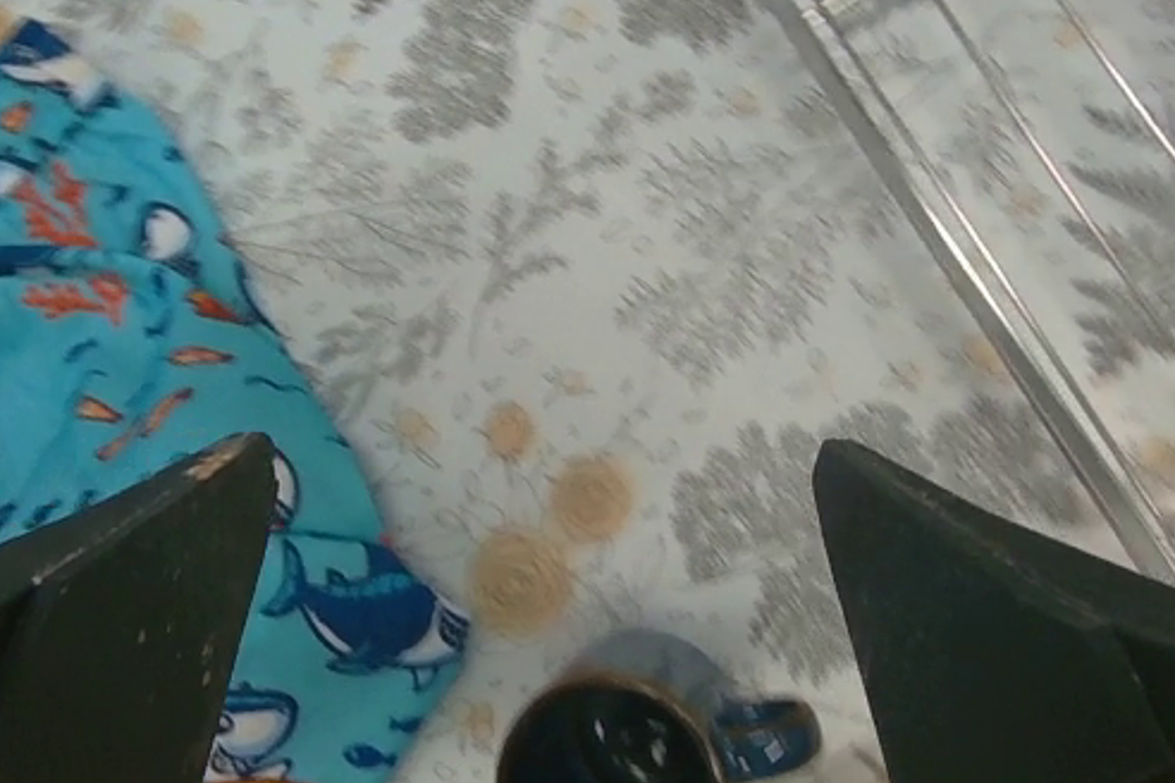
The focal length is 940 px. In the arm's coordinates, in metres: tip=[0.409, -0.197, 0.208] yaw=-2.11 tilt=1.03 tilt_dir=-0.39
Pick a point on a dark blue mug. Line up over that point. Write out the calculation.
Dark blue mug: at (622, 765)
Spot straight below the gripper: (675, 467)
Offset right in the picture ≈ -0.013 m
Offset up in the picture ≈ -0.091 m
Picture right, in the arm's axes = (cos(yaw), sin(yaw)) = (cos(-2.11), sin(-2.11)) = (-0.513, -0.858)
Picture up, in the arm's axes = (-sin(yaw), cos(yaw)) = (0.858, -0.513)
Move = offset right × picture right + offset up × picture up = -0.013 × (-0.513, -0.858) + (-0.091) × (0.858, -0.513) = (-0.071, 0.058) m
Goal = tip + move = (0.409, -0.197) + (-0.071, 0.058) = (0.338, -0.139) m
Distance to move = √((-0.071)² + 0.058²) = 0.092 m
Lined up before moving (within 0.02 m)? 0.092 ≥ 0.02, so no
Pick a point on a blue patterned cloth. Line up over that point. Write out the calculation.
Blue patterned cloth: at (37, 325)
Spot straight below the gripper: (675, 467)
Offset right in the picture ≈ -0.248 m
Offset up in the picture ≈ 0.054 m
Picture right, in the arm's axes = (cos(yaw), sin(yaw)) = (cos(-2.11), sin(-2.11)) = (-0.513, -0.858)
Picture up, in the arm's axes = (-sin(yaw), cos(yaw)) = (0.858, -0.513)
Move = offset right × picture right + offset up × picture up = -0.248 × (-0.513, -0.858) + 0.054 × (0.858, -0.513) = (0.174, 0.185) m
Goal = tip + move = (0.409, -0.197) + (0.174, 0.185) = (0.583, -0.012) m
Distance to move = √(0.174² + 0.185²) = 0.254 m
Lined up before moving (within 0.02 m)? 0.254 ≥ 0.02, so no
